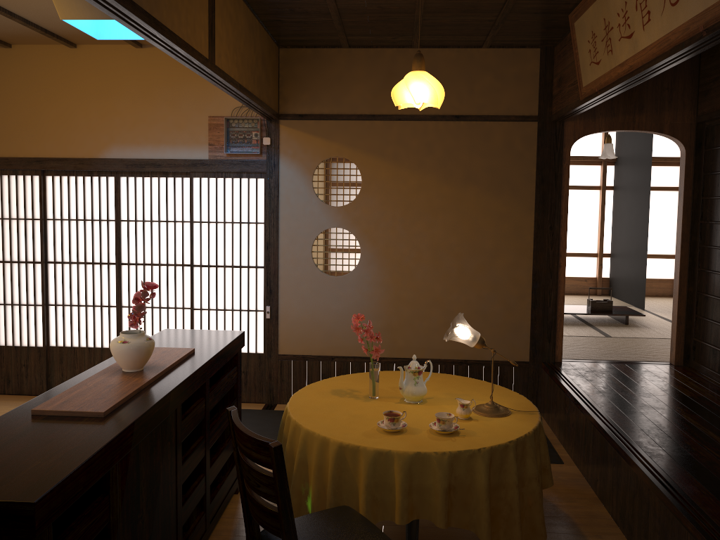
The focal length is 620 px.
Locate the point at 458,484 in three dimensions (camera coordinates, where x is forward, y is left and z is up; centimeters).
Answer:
(267, -42, -100)

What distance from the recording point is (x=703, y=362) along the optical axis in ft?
16.4

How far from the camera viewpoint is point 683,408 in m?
4.09

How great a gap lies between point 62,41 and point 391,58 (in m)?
2.69

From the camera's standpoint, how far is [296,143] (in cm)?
525

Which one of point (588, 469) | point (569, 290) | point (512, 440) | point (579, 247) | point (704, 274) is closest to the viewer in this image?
point (512, 440)

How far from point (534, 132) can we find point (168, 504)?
3.94 meters

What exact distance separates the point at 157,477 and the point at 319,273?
117 inches

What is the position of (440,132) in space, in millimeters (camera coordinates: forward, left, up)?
(5173, -668, 991)

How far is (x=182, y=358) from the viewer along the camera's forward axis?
3016 millimetres

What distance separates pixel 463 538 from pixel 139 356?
1919 mm

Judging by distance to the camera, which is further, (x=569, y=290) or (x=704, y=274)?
(x=569, y=290)

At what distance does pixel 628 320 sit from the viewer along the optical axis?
7.00 m

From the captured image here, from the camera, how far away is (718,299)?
4.74m

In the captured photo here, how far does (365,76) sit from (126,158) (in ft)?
7.07

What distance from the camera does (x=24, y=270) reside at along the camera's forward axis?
7721mm

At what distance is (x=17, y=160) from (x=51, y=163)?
11.9 inches

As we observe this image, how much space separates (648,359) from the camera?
17.7ft

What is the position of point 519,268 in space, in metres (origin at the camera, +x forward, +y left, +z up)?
(5.22, -1.34, -0.14)

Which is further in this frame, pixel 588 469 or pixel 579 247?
pixel 579 247

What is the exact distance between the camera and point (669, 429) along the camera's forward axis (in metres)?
3.69

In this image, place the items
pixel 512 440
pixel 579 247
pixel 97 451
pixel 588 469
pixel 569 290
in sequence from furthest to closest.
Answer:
1. pixel 579 247
2. pixel 569 290
3. pixel 588 469
4. pixel 512 440
5. pixel 97 451

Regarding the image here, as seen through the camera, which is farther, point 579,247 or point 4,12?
point 579,247
